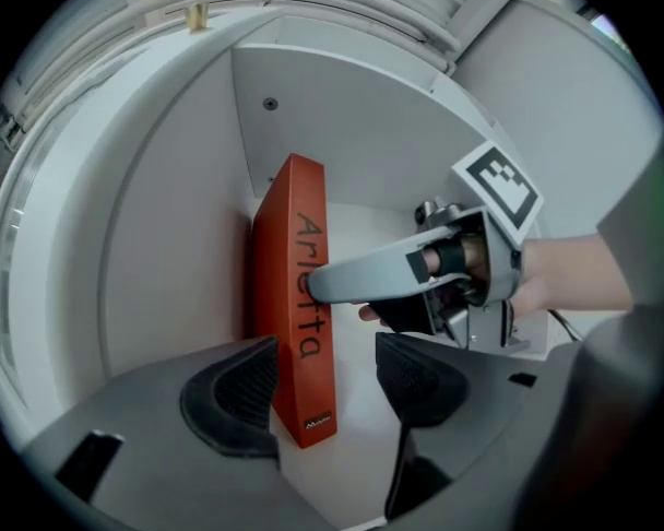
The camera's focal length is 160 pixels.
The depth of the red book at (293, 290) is 12.4 cm.
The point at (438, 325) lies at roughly 14.3 cm from the camera.
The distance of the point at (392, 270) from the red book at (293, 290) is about 7.4 cm.
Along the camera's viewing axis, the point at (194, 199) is 8.2 cm out.
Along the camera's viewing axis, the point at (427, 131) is 15.1 cm out.
